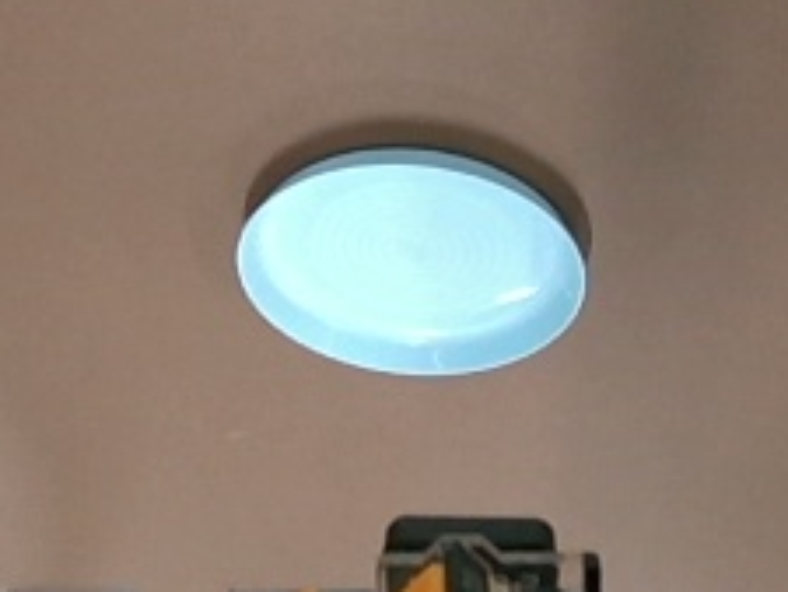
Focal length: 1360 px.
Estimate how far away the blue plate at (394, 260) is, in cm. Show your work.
Physical size: about 18.1 cm
Opposite edges: (239, 260), (583, 260)
Size in pixels = 583 - 239 = 344 px
Distance from the camera = focal length * physical size / size in pixels = 1360 * 18.1 / 344 = 71.6 cm
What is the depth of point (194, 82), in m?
0.642
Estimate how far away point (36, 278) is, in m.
0.779
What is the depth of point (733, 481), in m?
0.871
